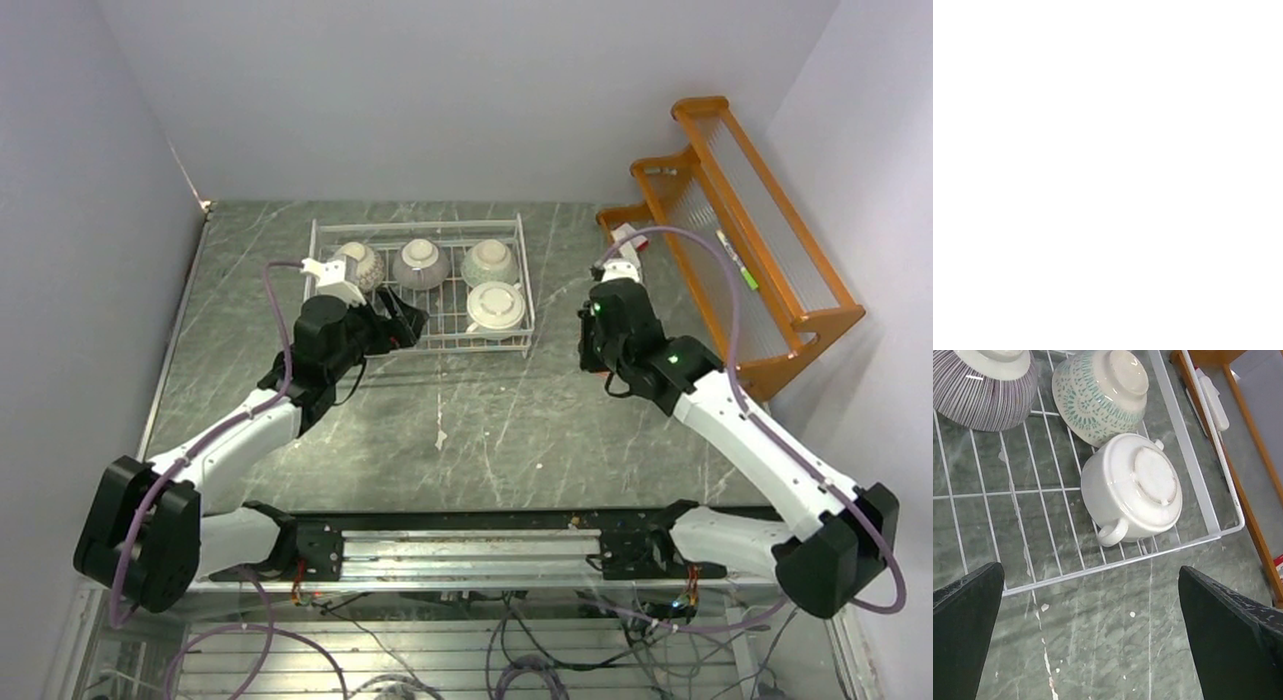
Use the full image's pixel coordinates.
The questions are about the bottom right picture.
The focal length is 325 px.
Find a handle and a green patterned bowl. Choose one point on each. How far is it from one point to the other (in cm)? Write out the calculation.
Handle: pixel (1113, 533), depth: about 29.3 cm
Green patterned bowl: pixel (1098, 394), depth: about 31.7 cm
Difference across the image: about 13.8 cm
Depth difference = 31.7 - 29.3 = 2.4 cm
Distance = sqrt(difference across the image^2 + depth difference^2) = sqrt(13.8^2 + 2.4^2) = 14.0 cm
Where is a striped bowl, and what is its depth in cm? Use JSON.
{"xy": [974, 373], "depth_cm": 24.5}
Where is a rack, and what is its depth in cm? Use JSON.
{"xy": [1104, 567], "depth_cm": 31.6}
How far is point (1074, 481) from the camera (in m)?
0.385
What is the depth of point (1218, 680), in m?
0.102
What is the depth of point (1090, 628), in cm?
33.9
